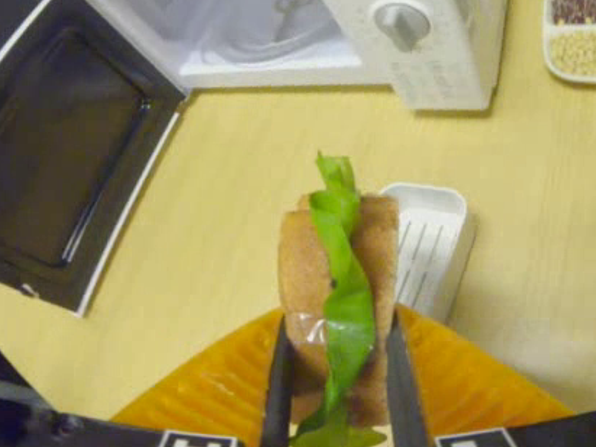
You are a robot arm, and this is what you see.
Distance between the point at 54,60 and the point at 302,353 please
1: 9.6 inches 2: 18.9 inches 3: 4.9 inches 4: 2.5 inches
2
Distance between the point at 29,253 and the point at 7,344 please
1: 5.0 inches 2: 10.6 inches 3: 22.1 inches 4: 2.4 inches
2
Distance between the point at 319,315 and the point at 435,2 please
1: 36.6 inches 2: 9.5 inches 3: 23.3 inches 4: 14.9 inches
2
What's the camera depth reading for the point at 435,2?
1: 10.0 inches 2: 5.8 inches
1
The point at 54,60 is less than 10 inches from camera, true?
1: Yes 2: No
2
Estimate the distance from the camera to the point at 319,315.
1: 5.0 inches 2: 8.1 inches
1
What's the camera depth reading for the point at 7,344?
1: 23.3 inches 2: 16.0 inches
1
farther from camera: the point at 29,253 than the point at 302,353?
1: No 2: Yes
2
